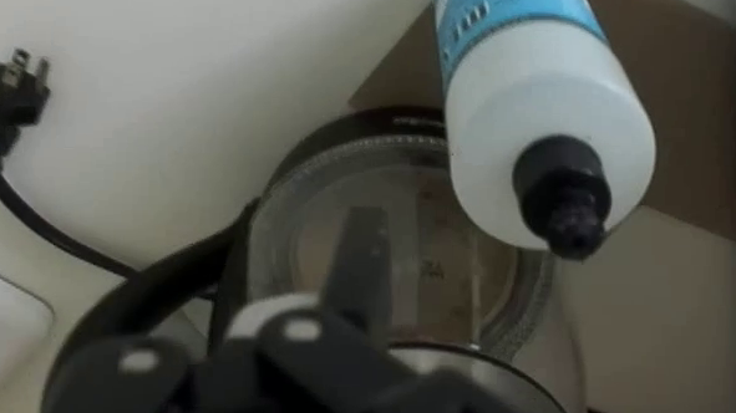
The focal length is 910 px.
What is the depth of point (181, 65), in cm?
43.6
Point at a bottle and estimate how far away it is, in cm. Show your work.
Location: (534, 75)
Opposite edges: (443, 100), (629, 80)
Apparent size = sqrt((629 - 443)**2 + (100 - 80)**2) = 187 px
True size ~ 5.6 cm
Depth = focal length * true size / apparent size = 910 * 5.6 / 187 = 27.3 cm
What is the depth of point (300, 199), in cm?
41.5
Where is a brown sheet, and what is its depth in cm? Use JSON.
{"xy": [664, 87], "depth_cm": 45.5}
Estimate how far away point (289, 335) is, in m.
0.113
